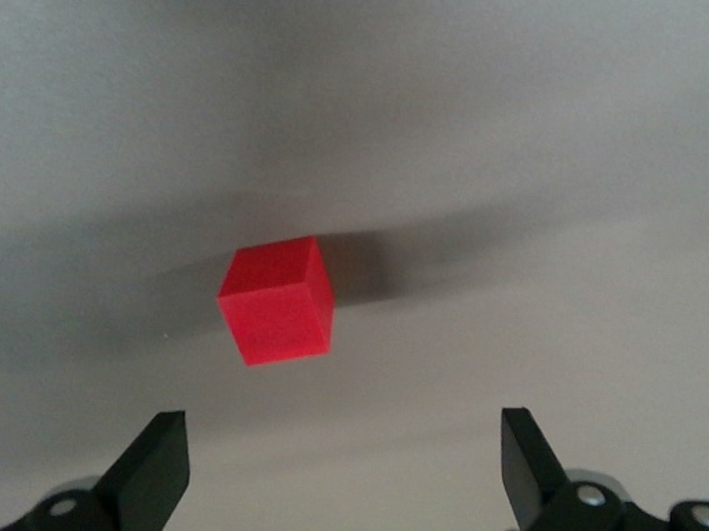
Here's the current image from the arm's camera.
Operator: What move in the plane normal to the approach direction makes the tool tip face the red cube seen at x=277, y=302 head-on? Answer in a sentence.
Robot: Move the gripper 1.0 in left and 1.1 in up.
